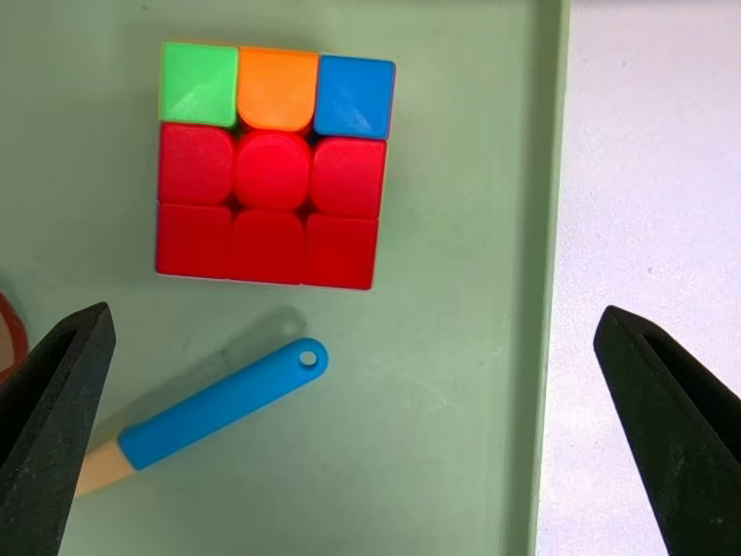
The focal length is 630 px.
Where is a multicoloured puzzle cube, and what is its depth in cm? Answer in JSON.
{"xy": [273, 113], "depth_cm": 14.9}
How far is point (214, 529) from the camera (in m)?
0.232
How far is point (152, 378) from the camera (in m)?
0.219
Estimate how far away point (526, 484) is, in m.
0.229
